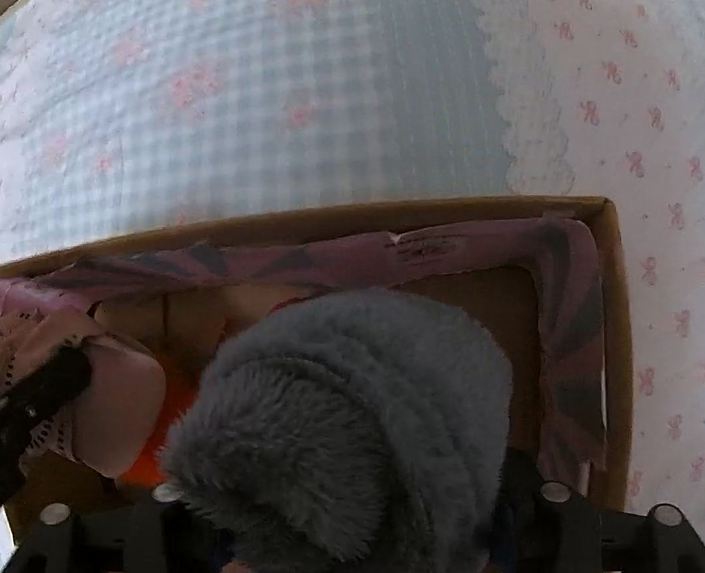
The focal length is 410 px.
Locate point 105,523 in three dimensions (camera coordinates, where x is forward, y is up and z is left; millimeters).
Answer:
(67, -52, 56)

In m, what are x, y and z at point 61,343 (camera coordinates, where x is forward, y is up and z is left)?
(0.124, -0.020, 0.109)

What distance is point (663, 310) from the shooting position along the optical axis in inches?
6.84

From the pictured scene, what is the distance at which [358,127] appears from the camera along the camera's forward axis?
0.717 ft

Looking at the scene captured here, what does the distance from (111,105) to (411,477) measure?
341 mm

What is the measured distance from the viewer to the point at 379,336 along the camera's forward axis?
86 millimetres

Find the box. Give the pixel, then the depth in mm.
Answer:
(617, 322), 101 mm

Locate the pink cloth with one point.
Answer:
(118, 387)

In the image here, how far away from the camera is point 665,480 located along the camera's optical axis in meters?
0.164

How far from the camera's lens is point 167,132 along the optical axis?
0.249m

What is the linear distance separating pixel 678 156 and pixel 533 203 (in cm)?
16.3

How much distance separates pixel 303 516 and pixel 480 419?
0.141ft

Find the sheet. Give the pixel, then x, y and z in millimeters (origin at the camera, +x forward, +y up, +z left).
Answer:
(290, 57), at (232, 148, 40)

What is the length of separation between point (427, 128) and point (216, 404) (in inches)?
7.29

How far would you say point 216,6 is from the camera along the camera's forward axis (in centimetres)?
25.1

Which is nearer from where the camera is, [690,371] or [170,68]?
[690,371]

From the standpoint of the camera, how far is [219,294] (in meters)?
0.204

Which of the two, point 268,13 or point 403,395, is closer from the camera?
point 403,395

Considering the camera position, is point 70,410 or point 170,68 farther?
point 170,68

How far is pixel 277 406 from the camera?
0.248 feet
